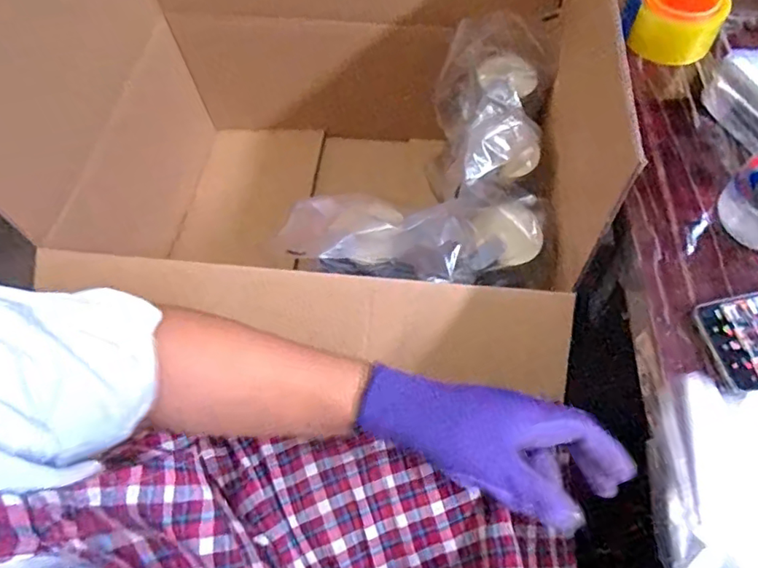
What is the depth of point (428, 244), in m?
0.622
